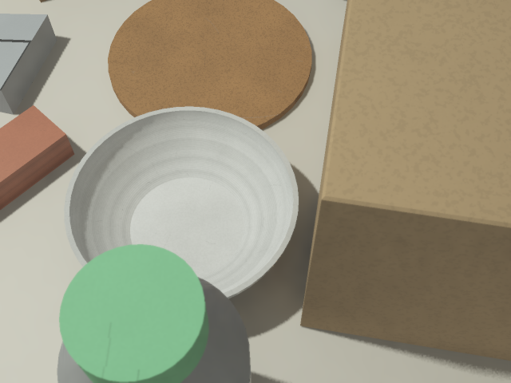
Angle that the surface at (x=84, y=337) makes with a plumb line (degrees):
90
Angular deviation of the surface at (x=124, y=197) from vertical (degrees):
53
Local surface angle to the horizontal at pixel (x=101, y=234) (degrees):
43
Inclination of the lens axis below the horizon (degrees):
58
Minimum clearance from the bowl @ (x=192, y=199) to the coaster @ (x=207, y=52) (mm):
11
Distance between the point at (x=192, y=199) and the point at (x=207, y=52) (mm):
83
